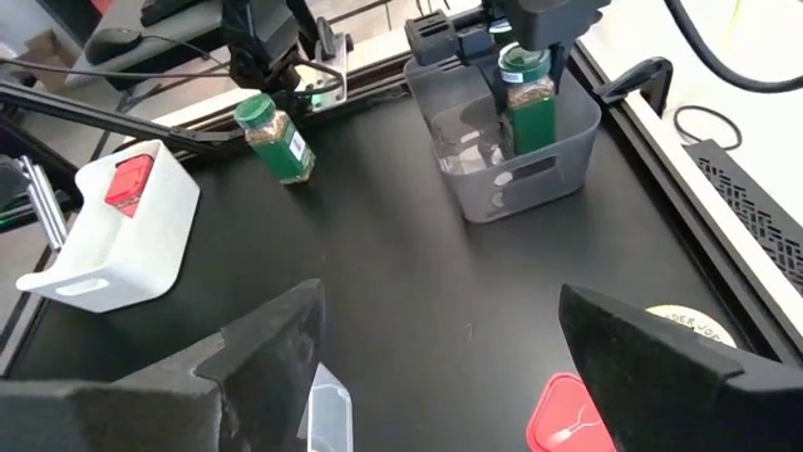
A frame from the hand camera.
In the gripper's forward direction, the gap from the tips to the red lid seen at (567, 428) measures 6.4 cm.
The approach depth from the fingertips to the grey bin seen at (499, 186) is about 25.3 cm.
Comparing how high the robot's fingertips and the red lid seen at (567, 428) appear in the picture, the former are higher.
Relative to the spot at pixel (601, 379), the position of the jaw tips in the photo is higher.
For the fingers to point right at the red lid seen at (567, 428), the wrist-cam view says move down.
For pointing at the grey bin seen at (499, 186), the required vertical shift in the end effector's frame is down.
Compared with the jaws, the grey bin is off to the right.
